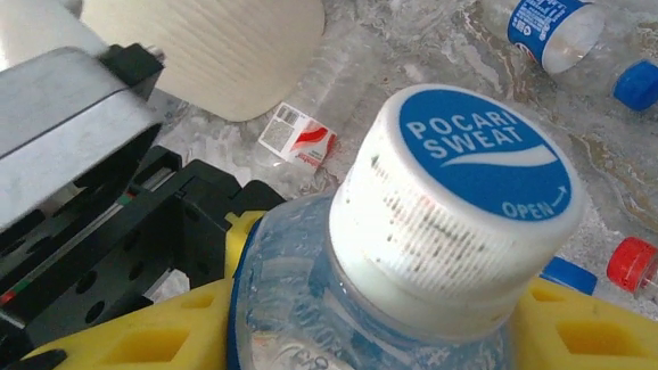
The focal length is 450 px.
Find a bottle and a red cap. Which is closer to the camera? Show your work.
Bottle: at (378, 290), depth ≈ 6.4 cm
Red cap: at (631, 257), depth ≈ 24.5 cm
Comparison: 6.4 < 24.5
Closer to the camera: bottle
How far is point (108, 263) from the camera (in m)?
0.12
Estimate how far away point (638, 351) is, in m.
0.06
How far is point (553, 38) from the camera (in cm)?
31.8
